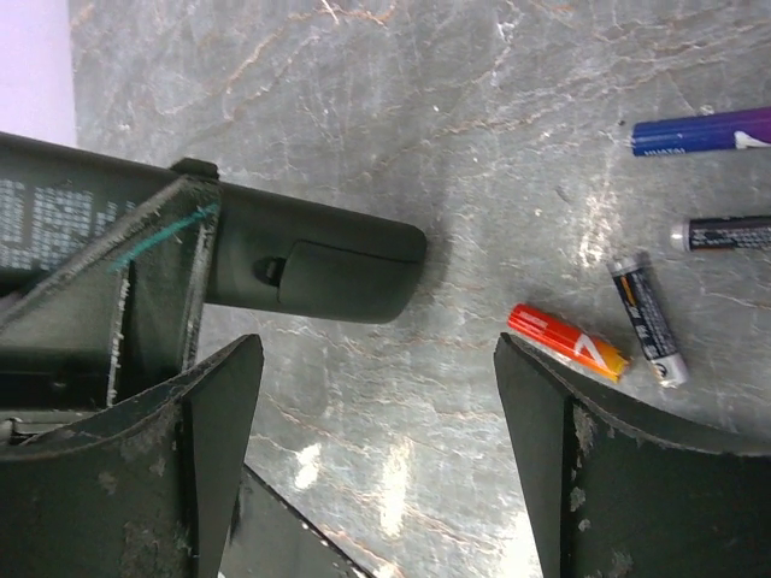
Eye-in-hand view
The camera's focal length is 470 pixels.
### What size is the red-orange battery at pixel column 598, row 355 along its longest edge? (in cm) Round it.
About 4 centimetres.

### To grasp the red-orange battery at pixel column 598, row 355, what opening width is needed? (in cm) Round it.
About 1 centimetre.

